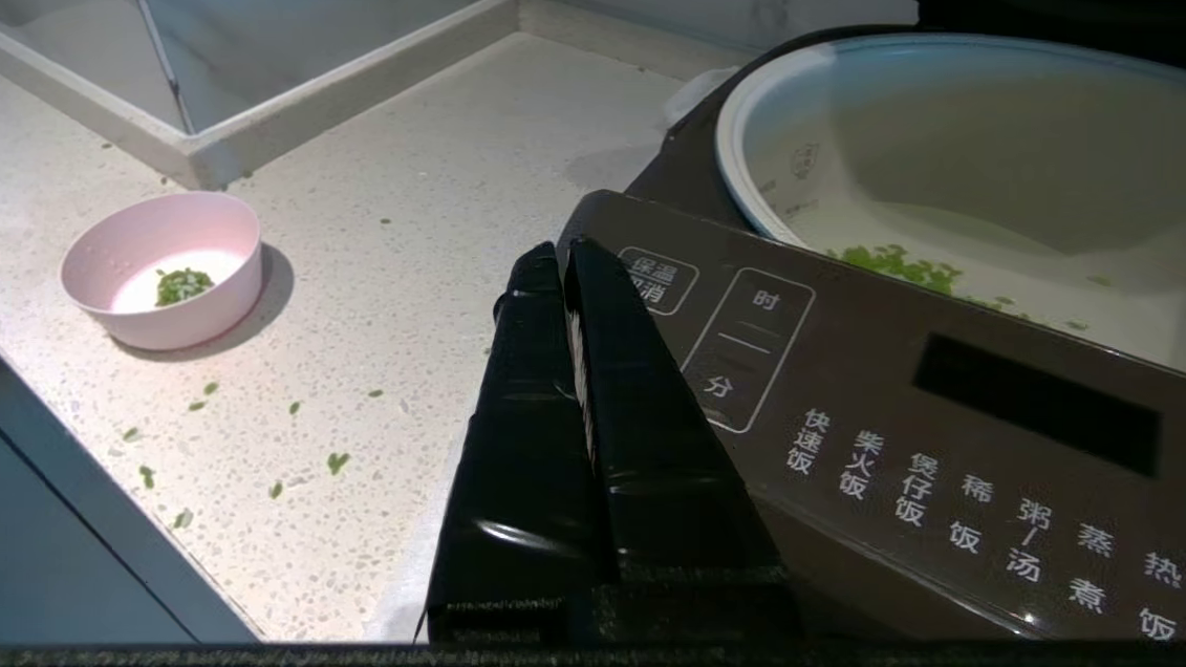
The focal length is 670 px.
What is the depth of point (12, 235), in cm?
50.7
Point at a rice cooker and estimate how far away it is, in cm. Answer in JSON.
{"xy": [893, 415], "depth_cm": 14.2}
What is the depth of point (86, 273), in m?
0.427
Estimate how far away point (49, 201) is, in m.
0.537
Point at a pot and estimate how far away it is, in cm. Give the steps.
Pixel: (946, 153)
Edges: (945, 265), (1018, 40)
Apparent size = sqrt((1018 - 945)^2 + (265 - 40)^2) = 237 px
Actual size: about 11.8 cm
Distance = focal length * actual size / apparent size = 670 * 11.8 / 237 = 33.4 cm
